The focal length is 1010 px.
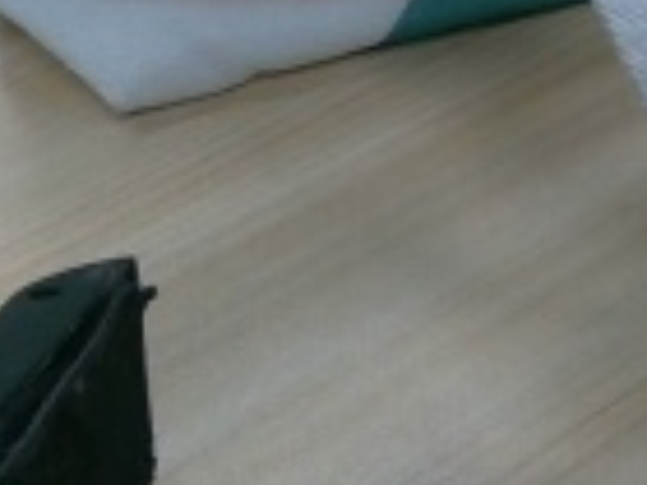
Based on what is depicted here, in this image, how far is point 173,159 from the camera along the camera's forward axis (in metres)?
0.177

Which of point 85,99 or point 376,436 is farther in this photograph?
point 85,99

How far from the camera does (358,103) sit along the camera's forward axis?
0.180 meters

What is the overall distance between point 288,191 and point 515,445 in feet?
0.189

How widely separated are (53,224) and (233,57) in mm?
42

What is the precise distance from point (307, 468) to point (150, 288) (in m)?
0.037

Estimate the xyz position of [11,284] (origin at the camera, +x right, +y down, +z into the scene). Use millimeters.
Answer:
(-50, 7, 167)

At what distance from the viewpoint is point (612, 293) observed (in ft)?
0.515

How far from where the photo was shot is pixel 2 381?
3.12 inches

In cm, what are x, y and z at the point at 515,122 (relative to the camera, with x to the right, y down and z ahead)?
(3.4, -2.1, 17.6)

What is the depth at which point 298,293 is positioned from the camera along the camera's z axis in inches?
6.36

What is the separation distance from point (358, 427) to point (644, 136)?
0.073 meters

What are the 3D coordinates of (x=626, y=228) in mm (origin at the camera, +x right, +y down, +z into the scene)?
(50, -2, 163)

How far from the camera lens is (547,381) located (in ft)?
0.494

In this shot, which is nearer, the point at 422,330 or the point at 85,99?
the point at 422,330

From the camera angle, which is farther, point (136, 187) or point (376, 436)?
point (136, 187)

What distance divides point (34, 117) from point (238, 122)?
3.6 centimetres

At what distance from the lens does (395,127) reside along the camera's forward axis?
177 mm

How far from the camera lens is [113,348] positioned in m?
0.094

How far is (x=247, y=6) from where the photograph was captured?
0.179m
